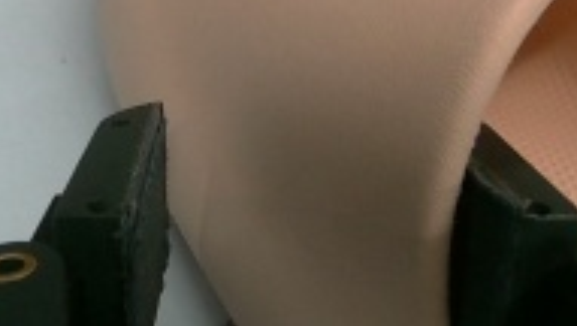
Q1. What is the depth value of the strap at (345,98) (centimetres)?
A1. 7.9 cm

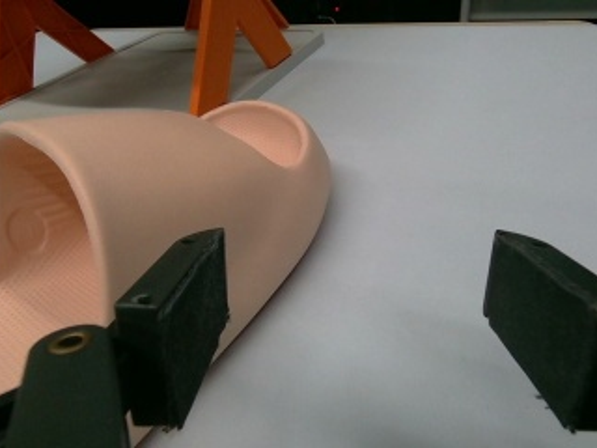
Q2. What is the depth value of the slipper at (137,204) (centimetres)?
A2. 12.6 cm

